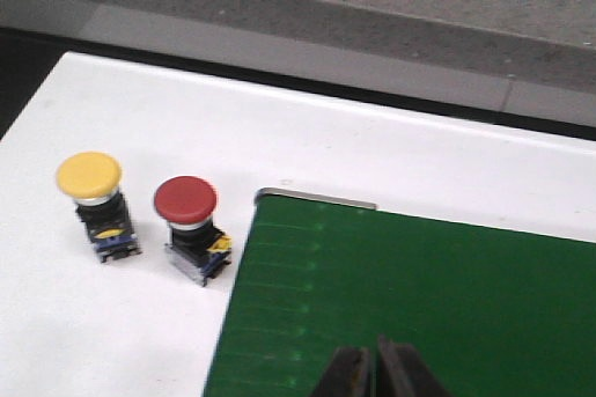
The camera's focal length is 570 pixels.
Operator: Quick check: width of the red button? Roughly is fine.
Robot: 36 mm
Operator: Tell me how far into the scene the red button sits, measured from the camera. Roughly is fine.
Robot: 354 mm
